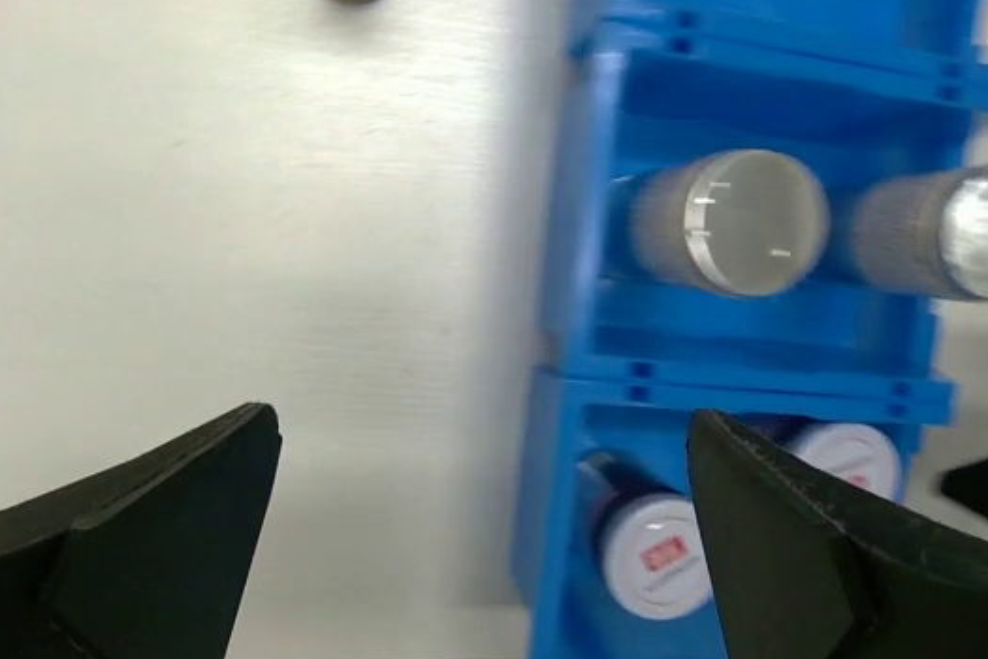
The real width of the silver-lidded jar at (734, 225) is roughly 2.1 inches.
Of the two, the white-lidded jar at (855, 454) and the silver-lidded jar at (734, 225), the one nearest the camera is the silver-lidded jar.
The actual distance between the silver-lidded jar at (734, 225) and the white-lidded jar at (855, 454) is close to 6.3 inches.
